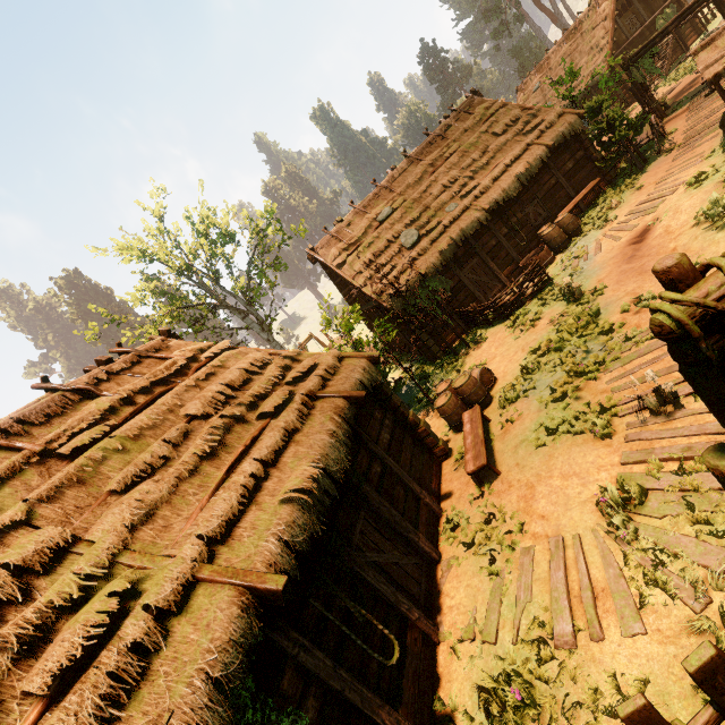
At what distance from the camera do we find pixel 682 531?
4609 millimetres

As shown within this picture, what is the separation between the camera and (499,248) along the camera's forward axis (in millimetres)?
16516

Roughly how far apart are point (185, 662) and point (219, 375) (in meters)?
5.95

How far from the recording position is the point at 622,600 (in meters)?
4.50

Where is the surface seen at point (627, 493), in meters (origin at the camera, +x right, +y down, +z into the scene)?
(4.00, 1.98, 5.48)

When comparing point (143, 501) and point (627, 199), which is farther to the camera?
point (627, 199)

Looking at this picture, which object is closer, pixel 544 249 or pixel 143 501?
pixel 143 501

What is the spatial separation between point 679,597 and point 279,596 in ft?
14.8

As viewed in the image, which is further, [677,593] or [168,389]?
[168,389]

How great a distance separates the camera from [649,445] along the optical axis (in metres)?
5.82

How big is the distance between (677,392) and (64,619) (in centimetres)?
898

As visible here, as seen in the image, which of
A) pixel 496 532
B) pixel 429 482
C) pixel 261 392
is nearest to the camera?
pixel 496 532

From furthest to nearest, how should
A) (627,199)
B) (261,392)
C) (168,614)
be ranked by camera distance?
(627,199) > (261,392) > (168,614)

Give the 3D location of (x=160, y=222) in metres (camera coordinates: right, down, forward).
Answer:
(-12.16, -8.41, 21.80)

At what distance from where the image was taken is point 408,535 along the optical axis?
22.9ft

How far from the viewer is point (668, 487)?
16.5 ft

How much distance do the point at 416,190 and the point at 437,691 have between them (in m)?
18.6

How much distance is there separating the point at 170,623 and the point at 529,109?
2294 cm

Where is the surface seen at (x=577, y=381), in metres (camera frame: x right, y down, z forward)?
(4.82, 0.42, 8.14)

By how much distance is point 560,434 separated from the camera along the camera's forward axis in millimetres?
7152

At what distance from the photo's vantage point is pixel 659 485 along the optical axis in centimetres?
520

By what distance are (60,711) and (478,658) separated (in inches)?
197

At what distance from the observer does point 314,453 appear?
6031 millimetres
